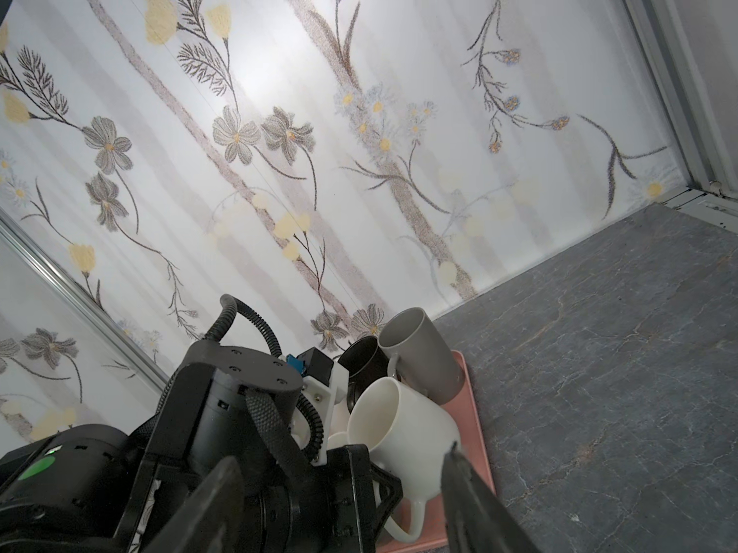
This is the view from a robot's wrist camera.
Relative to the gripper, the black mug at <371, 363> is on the right.
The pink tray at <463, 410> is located forty centimetres from the end effector's fingertips.
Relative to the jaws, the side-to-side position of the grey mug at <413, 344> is ten centimetres to the right.
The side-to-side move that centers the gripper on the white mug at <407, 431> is seven centimetres to the right.
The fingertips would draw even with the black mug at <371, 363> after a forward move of thirty-three centimetres.
